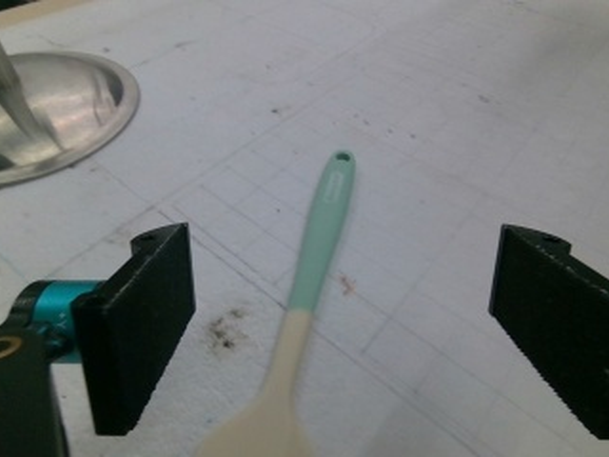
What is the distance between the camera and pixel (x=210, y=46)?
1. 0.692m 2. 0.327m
2.

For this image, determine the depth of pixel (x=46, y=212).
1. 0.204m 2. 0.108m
1.

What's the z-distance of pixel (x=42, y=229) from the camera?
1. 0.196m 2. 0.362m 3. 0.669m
1.

